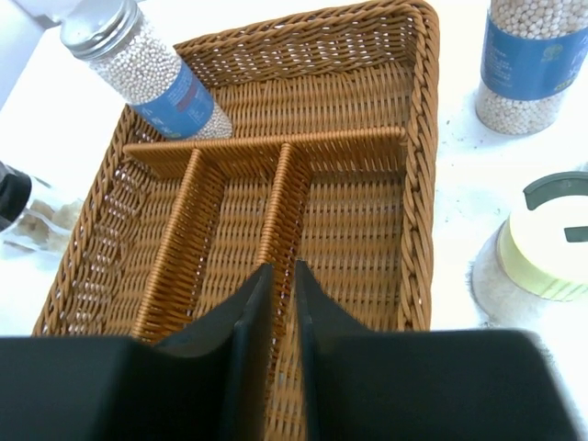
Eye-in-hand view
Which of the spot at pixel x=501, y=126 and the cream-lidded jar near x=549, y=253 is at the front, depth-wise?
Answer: the cream-lidded jar near x=549, y=253
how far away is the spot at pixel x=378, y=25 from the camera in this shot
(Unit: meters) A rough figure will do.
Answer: about 0.29 m
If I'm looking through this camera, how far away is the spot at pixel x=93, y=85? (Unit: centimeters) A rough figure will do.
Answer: about 52 cm
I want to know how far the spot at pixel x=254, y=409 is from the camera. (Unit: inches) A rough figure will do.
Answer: about 3 in
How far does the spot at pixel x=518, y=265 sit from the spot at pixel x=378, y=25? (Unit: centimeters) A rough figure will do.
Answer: about 23 cm
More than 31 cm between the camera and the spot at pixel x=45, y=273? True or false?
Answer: true
